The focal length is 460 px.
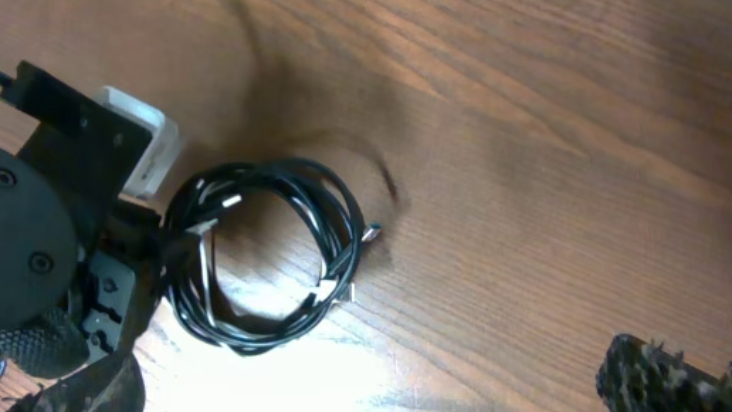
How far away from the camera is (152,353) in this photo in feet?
1.118

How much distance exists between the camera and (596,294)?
1.020 ft

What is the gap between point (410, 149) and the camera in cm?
32.9

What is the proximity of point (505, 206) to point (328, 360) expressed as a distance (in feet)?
0.543

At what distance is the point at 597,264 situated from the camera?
31.2cm

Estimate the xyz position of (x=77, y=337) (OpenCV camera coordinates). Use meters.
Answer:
(-0.128, 0.058, 0.199)

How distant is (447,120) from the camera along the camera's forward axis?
328mm

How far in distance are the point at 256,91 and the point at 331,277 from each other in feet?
0.488

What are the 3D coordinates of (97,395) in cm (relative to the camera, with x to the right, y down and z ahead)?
(-4.9, 3.5, 8.2)

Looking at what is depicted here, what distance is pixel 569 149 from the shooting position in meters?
0.318

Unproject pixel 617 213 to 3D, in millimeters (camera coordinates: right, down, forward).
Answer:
(170, 5, 312)

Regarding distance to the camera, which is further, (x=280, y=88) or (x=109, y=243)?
(x=280, y=88)

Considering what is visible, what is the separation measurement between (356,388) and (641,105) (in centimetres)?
27.7

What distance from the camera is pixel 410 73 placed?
332 millimetres

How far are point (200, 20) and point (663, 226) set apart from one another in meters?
0.362

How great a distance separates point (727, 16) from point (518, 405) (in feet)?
0.974

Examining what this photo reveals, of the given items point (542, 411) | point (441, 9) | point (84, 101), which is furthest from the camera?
point (441, 9)

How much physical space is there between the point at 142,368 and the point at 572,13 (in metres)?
0.404

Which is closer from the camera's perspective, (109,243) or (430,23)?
(109,243)

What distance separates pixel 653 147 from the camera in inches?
12.31

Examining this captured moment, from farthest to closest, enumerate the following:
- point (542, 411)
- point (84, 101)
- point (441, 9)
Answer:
point (441, 9)
point (542, 411)
point (84, 101)

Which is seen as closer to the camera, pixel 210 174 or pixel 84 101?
pixel 84 101

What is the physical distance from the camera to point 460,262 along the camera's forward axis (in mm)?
321
